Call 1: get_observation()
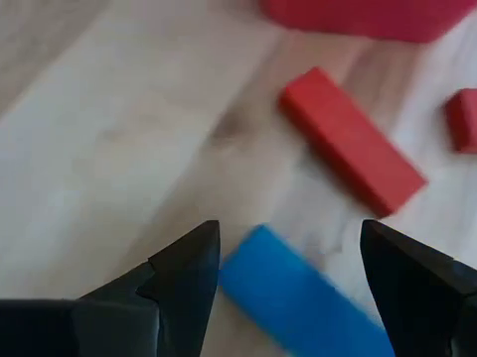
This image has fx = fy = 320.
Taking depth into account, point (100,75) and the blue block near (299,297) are 14.1 centimeters apart.
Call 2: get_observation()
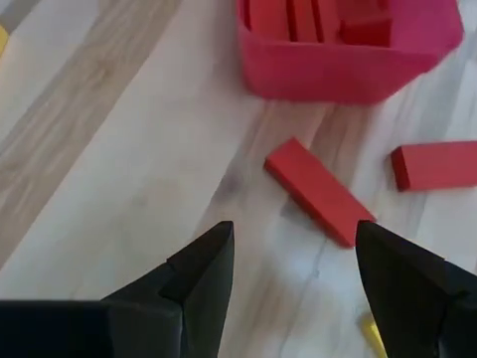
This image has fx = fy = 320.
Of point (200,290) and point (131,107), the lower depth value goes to point (200,290).
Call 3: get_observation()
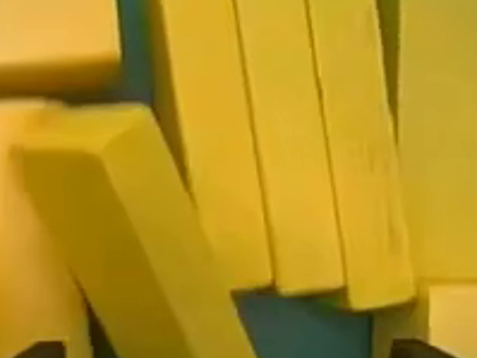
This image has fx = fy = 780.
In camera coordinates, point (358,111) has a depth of 16.8 centimeters.
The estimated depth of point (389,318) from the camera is 17.8 centimeters.
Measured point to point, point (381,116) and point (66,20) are 6.8 centimeters apart.
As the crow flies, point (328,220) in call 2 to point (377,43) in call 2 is 12.7 centimeters.
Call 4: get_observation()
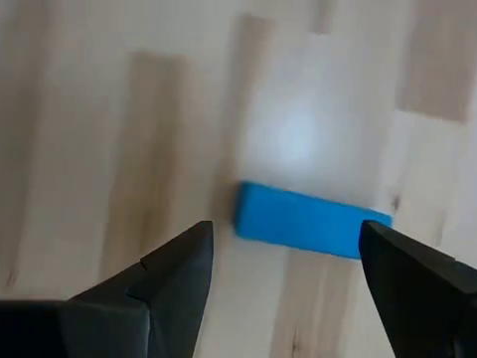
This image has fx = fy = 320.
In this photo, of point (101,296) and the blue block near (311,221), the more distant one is the blue block near (311,221).
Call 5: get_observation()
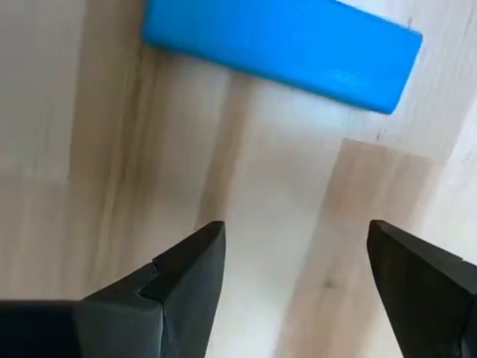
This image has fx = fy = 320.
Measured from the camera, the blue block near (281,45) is 8.9 centimeters away.
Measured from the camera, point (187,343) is 7.3 centimeters away.
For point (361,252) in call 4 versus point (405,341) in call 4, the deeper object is point (361,252) in call 4.
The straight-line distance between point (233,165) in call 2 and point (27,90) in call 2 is 14.5 centimeters.
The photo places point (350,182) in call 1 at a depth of 14.8 centimeters.
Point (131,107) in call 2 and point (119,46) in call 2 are 5.1 centimeters apart.
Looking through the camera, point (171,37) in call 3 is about 15.7 centimeters away.
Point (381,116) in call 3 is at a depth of 16.9 centimeters.
